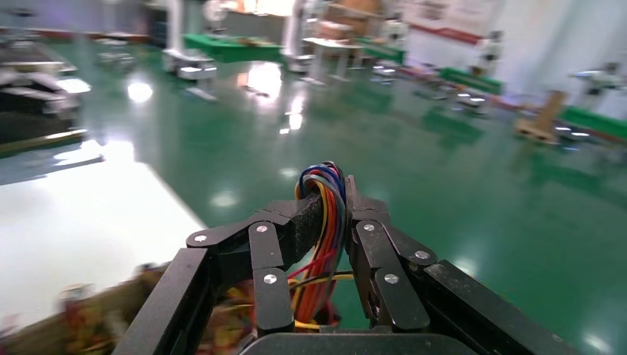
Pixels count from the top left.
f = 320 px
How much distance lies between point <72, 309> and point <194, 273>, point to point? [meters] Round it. 0.39 m
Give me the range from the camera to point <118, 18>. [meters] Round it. 4.12 m
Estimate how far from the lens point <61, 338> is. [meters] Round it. 0.39 m
